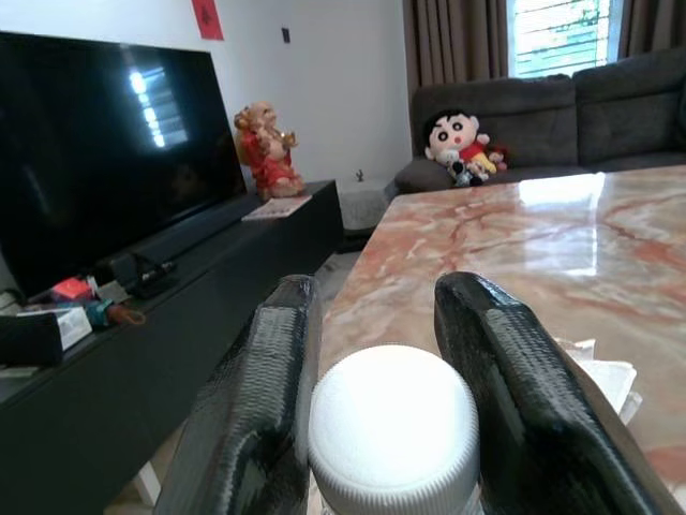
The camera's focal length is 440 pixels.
Operator: Can you tell how far the white cap at (393, 428) is from the camera?
Robot: Around 2.5 inches
Operator: Where along the depth axis is the spot at (293, 500), counting from the camera?
Robot: Around 2.4 inches
Operator: how far behind the spot at (497, 295), depth-wise, is the spot at (5, 256)?
Robot: Around 36.3 inches
Operator: what is distance of the spot at (392, 412) to the camera
Robot: Around 2.6 inches
Operator: What's nearer the camera in this picture, the spot at (585, 349) or the spot at (304, 284)?
Robot: The spot at (304, 284)
Operator: Report the depth value at the spot at (644, 400).
Robot: Around 11.7 inches
